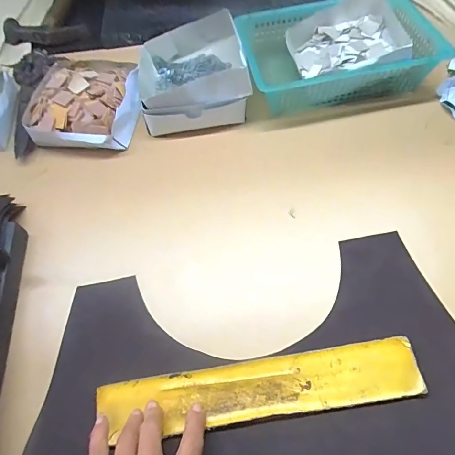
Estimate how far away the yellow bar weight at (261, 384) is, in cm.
30.4
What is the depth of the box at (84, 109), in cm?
48.4
